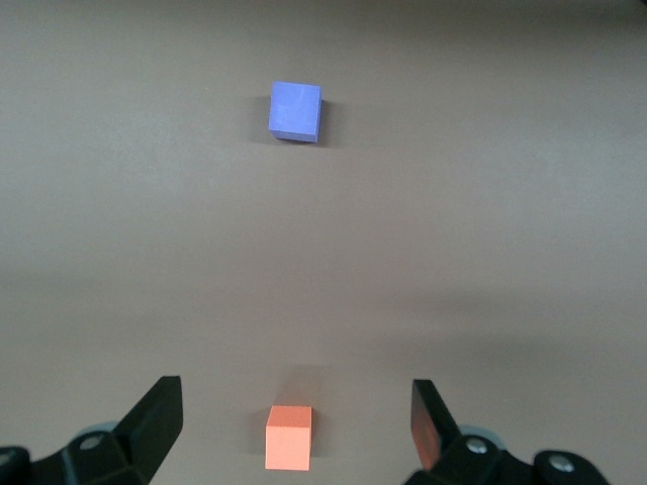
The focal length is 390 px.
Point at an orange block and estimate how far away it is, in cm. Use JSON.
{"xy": [288, 439], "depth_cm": 53.2}
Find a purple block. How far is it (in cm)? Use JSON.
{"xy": [294, 111], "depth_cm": 48.2}
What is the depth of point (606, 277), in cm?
56.1
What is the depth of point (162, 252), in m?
0.557
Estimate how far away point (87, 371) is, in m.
0.576
